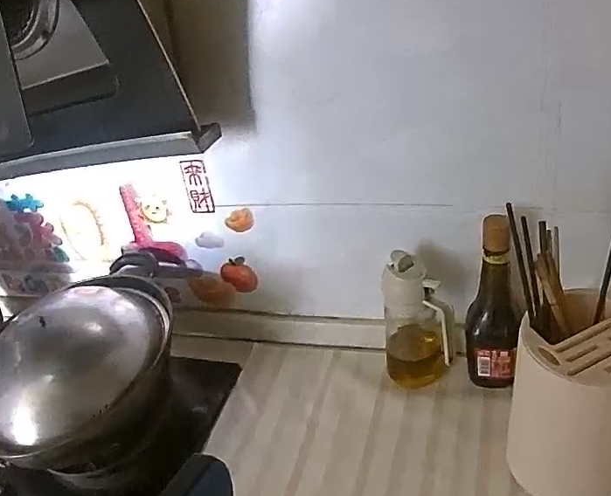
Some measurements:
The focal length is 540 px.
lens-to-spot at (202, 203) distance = 76.6 cm
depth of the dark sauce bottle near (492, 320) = 62.3 cm
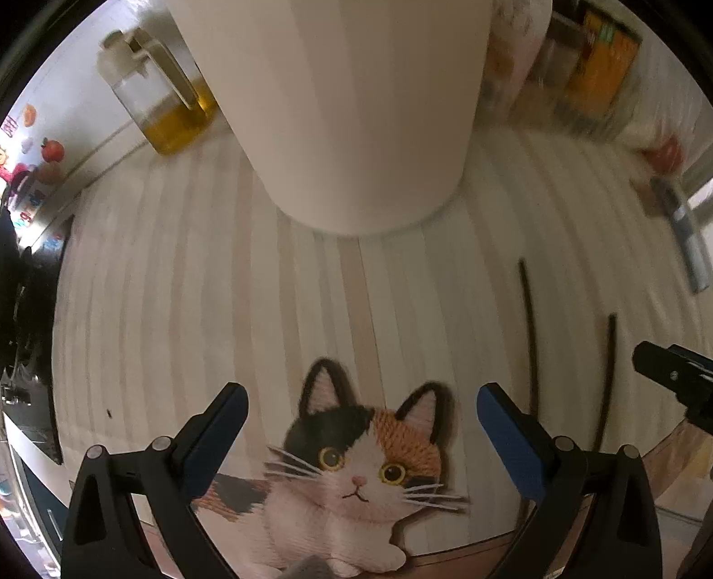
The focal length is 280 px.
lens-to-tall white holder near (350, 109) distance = 8.7 cm
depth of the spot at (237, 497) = 14.9 cm
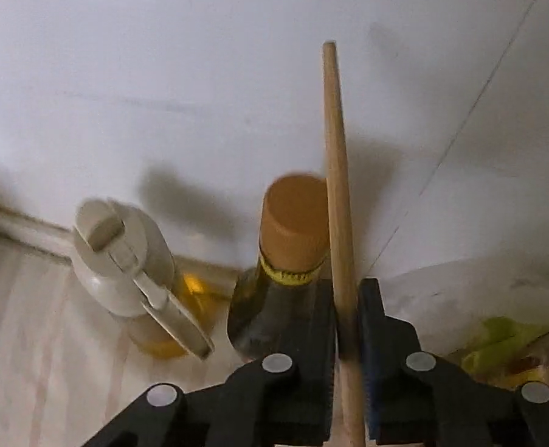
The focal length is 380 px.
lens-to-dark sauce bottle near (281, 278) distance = 18.1 cm
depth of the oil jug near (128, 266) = 20.6 cm
